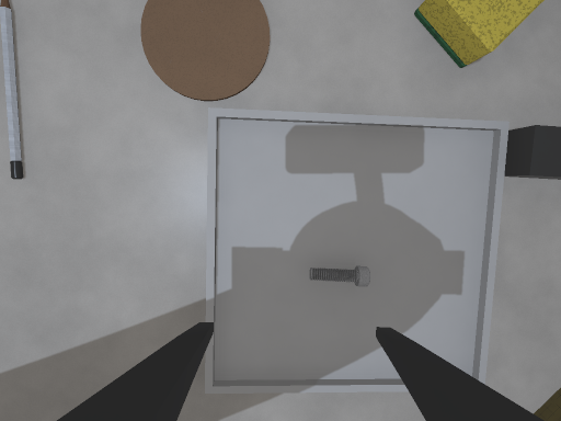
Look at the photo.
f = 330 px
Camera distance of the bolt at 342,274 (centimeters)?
24.8
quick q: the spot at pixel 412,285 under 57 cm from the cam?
yes
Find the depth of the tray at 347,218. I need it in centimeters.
25.5
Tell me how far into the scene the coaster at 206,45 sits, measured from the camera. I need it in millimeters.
236
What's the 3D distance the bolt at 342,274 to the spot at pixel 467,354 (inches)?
5.2
